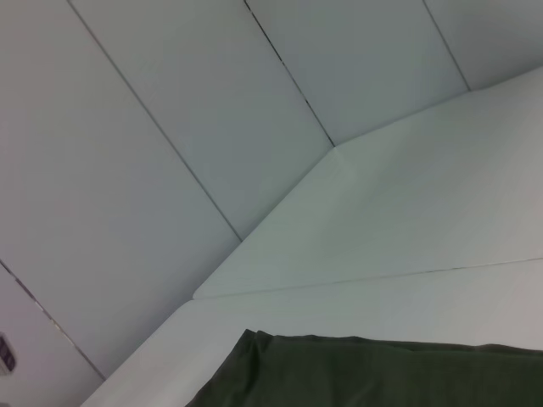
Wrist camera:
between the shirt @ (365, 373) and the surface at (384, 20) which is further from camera surface at (384, 20)
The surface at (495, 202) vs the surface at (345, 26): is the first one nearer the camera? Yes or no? yes
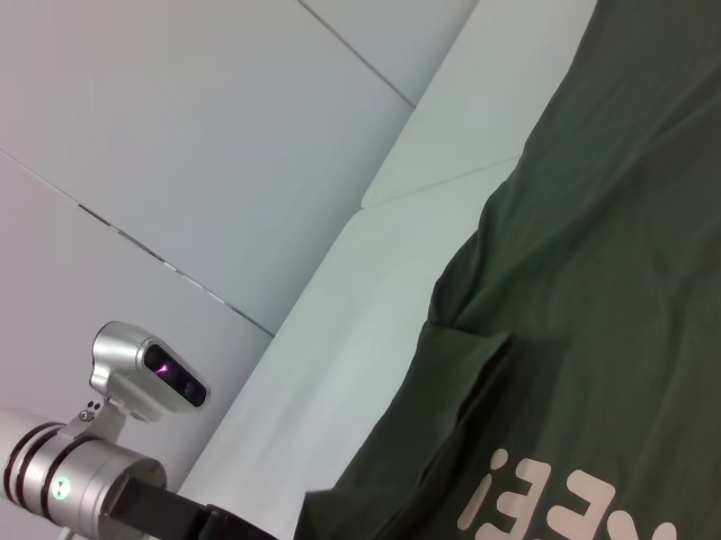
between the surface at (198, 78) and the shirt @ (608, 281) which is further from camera surface at (198, 78)
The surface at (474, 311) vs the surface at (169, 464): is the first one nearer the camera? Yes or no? yes
